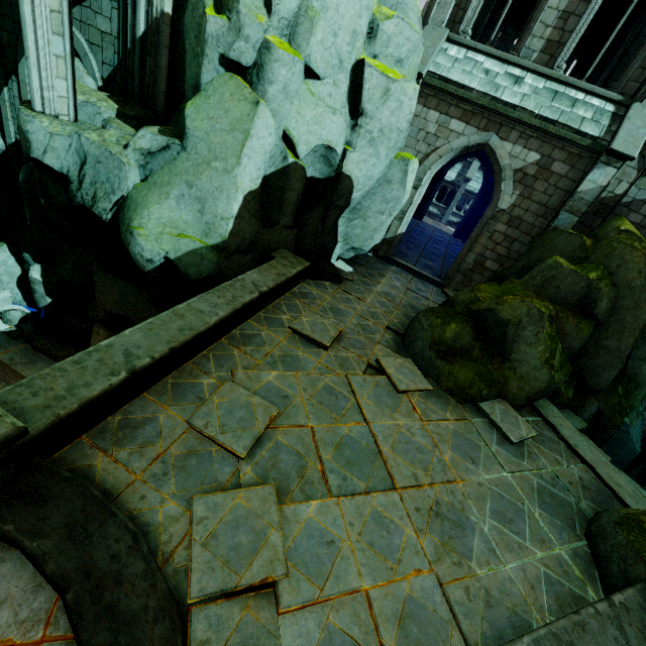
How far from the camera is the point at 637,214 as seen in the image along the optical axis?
11.4 meters

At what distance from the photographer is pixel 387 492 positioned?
4.92 metres

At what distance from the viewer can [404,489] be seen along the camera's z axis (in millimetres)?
5051

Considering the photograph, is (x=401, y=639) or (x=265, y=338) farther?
(x=265, y=338)

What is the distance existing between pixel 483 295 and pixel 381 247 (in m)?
5.62

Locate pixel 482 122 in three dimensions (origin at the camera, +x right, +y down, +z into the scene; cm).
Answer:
(539, -675, 1088)

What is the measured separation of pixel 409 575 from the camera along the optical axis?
408 centimetres

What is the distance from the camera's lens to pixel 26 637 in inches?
108

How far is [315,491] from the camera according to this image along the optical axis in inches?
181

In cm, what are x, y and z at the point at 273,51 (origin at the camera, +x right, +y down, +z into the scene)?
(-103, -559, 666)

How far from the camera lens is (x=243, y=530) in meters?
3.83

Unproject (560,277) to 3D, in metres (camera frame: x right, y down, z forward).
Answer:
(6.46, -1.25, 8.77)

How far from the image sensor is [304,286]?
9445 millimetres

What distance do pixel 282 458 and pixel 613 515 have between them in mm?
5721

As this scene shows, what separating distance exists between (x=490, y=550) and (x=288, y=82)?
372 inches

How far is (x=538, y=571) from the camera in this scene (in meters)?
4.73

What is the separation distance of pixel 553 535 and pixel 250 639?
16.6 feet

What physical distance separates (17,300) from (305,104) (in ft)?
51.0

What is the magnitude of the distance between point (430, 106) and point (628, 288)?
331 inches

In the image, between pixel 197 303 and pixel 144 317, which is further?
pixel 144 317

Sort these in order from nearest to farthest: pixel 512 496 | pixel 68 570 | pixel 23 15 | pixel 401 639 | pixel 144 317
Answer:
pixel 68 570 → pixel 401 639 → pixel 512 496 → pixel 23 15 → pixel 144 317

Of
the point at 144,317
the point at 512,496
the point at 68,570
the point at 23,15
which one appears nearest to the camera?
the point at 68,570

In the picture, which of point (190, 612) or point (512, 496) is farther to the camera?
point (512, 496)
